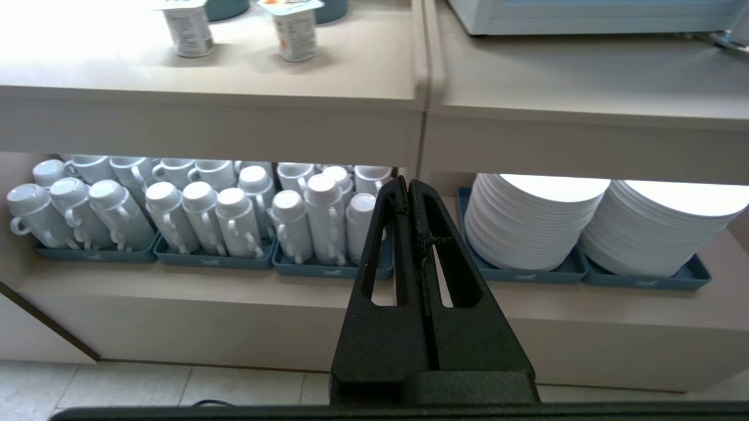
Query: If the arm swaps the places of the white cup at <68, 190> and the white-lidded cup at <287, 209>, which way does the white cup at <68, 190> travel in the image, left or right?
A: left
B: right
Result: B: right
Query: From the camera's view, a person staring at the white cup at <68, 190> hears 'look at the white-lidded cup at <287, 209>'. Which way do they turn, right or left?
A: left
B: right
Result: B: right
